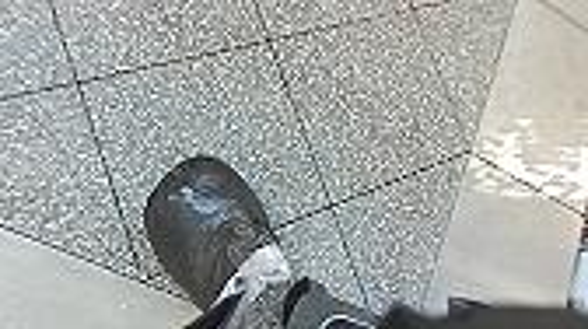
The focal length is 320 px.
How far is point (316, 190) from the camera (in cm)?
93.5
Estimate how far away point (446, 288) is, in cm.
100.2
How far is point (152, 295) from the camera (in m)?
0.767
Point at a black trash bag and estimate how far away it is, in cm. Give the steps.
Location: (208, 225)
Opposite edges: (165, 263), (244, 184)
Span in pixels = sqrt((244 - 165)^2 + (263 - 184)^2) = 112 px
Physical span ≈ 25.8 cm
Depth = focal length * physical span / span in pixels = 320 * 25.8 / 112 = 73.7 cm
